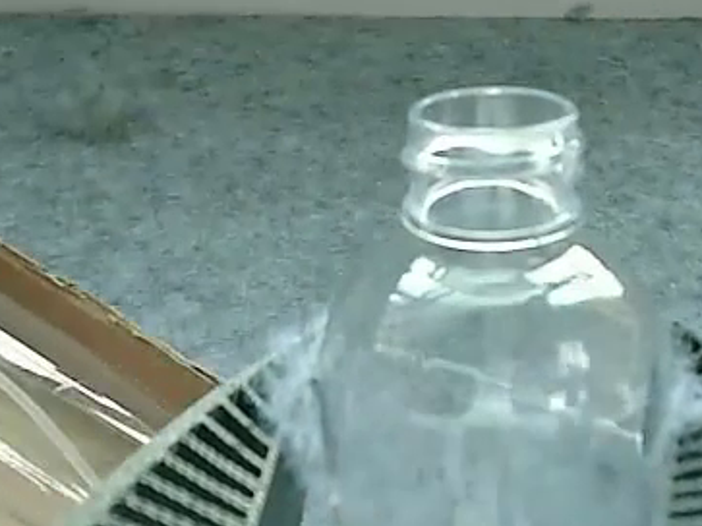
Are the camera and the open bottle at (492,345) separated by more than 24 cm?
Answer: no
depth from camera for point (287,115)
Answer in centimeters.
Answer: Seen from the camera, point (287,115) lies at a depth of 38.7 cm.
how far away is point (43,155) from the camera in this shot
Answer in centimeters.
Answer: Point (43,155) appears at a camera distance of 35.0 cm.
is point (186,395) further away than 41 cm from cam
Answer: no
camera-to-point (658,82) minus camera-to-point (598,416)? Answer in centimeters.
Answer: Relative to point (598,416), point (658,82) is further back by 32.7 cm.
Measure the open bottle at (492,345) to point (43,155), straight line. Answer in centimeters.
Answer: A string stretched from the open bottle at (492,345) to point (43,155) would measure 28.4 cm.
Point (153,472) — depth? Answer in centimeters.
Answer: The distance from the camera to point (153,472) is 10.3 cm.
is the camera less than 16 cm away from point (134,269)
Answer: no
